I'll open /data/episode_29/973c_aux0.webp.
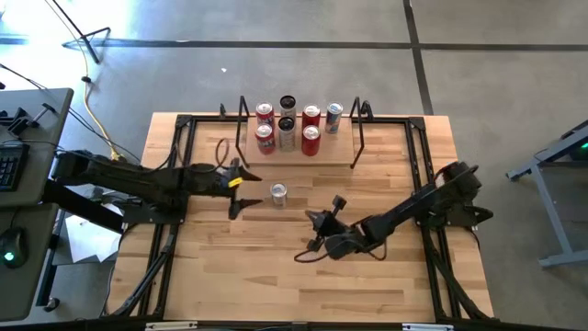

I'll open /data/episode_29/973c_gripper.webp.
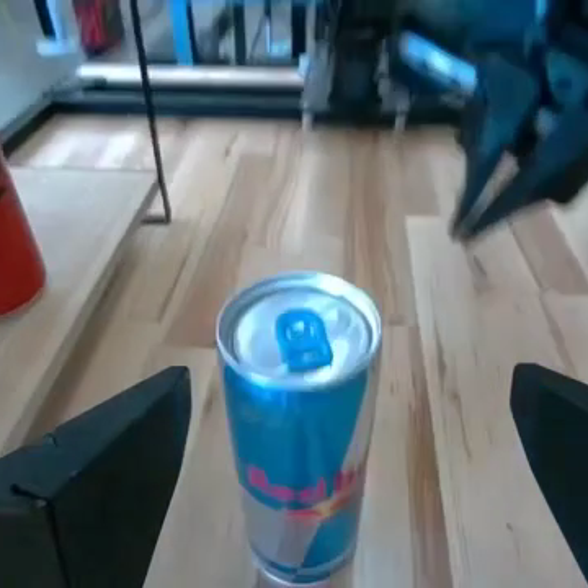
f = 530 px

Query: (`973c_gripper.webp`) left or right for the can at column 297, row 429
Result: Left.
